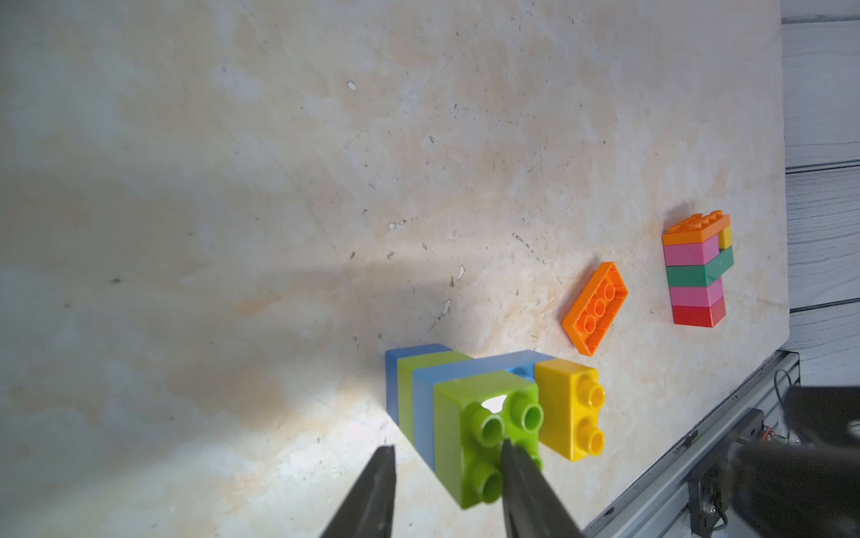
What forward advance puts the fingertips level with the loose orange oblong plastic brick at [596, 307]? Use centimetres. 13.4 cm
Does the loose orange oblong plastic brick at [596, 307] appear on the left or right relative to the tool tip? right
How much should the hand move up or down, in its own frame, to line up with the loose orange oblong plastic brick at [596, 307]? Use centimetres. down 2.9 cm
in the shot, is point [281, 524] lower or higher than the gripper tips lower
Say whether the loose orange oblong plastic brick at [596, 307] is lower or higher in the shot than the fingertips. higher
